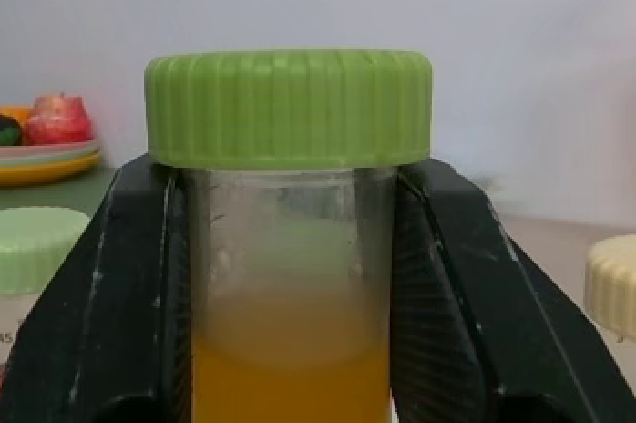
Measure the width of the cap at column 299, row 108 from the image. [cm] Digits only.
1.2

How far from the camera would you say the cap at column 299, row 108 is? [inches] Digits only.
2.9

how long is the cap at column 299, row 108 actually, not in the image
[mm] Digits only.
32

